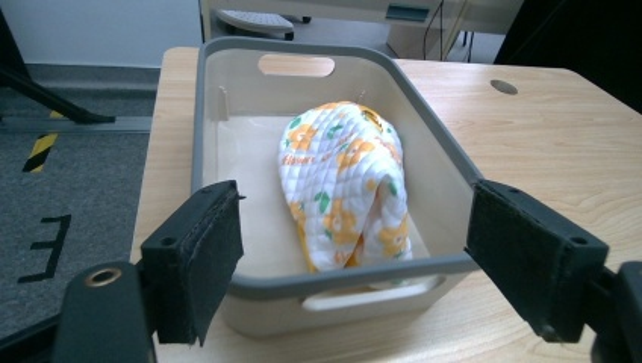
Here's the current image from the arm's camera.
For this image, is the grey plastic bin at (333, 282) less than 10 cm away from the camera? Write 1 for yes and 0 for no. 0
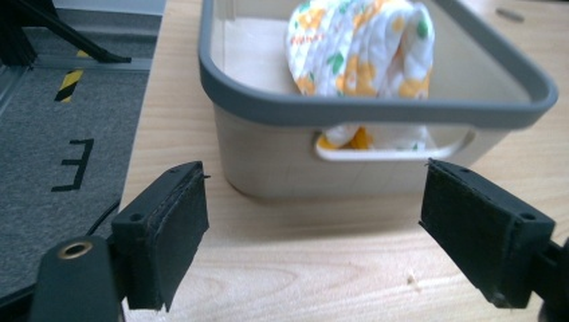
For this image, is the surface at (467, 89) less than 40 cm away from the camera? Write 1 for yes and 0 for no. 1
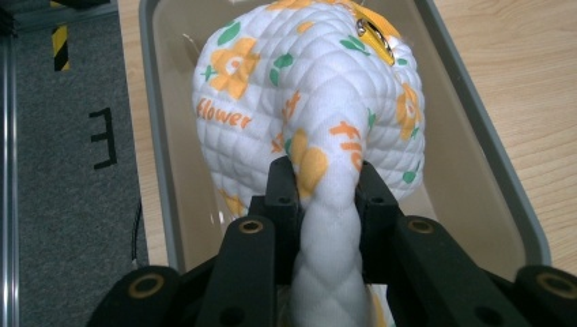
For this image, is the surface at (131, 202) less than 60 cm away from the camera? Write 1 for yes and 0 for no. 0
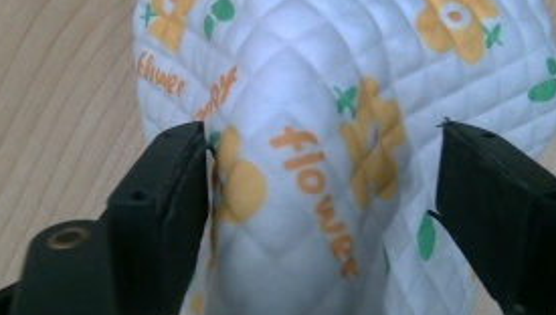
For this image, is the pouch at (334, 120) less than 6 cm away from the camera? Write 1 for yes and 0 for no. 0
